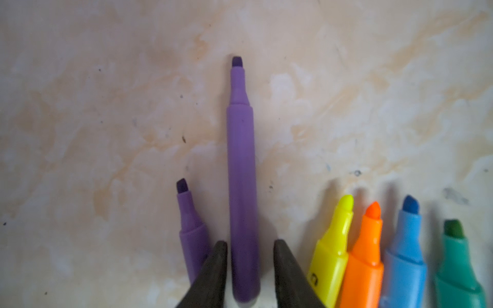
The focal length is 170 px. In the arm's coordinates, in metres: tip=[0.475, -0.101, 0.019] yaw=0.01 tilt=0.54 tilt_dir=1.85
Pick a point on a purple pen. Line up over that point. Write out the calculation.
Purple pen: pixel (244, 219)
Going straight down, the gripper lands at: (249, 250)
Offset right in the image ≈ -0.002 m
Offset up in the image ≈ 0.017 m
Image right, in the arm's axes = (cos(yaw), sin(yaw)) = (cos(0.01), sin(0.01)) = (1.000, 0.010)
Image up, in the arm's axes = (-sin(yaw), cos(yaw)) = (-0.010, 1.000)
Move = offset right × image right + offset up × image up = -0.002 × (1.000, 0.010) + 0.017 × (-0.010, 1.000) = (-0.002, 0.017) m
New position = tip + move = (0.475, -0.101) + (-0.002, 0.017) = (0.473, -0.084) m
Length of the move = √((-0.002)² + 0.017²) = 0.017 m
Lined up before moving (within 0.02 m)? 0.017 < 0.02, so yes
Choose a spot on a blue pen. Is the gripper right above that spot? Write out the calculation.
Blue pen: pixel (404, 273)
Going straight down, the gripper lands at: (249, 250)
Offset right in the image ≈ 0.071 m
Offset up in the image ≈ -0.002 m
Image right, in the arm's axes = (cos(yaw), sin(yaw)) = (cos(0.01), sin(0.01)) = (1.000, 0.010)
Image up, in the arm's axes = (-sin(yaw), cos(yaw)) = (-0.010, 1.000)
Move = offset right × image right + offset up × image up = 0.071 × (1.000, 0.010) + (-0.002) × (-0.010, 1.000) = (0.071, -0.001) m
New position = tip + move = (0.475, -0.101) + (0.071, -0.001) = (0.546, -0.102) m
Length of the move = √(0.071² + (-0.001)²) = 0.071 m
Lined up (within 0.02 m)? 0.071 ≥ 0.02, so no
